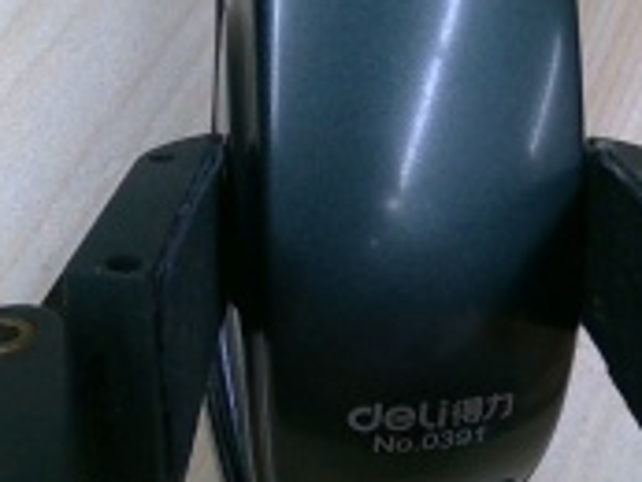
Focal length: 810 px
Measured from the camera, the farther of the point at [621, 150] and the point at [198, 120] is the point at [198, 120].
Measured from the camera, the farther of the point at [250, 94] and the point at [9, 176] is the point at [9, 176].
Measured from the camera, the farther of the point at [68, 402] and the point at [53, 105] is the point at [53, 105].
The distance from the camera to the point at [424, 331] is nine centimetres.
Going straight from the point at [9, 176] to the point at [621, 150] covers eleven centimetres.
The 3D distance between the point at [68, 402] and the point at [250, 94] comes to four centimetres.
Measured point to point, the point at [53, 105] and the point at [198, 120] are three centimetres apart.
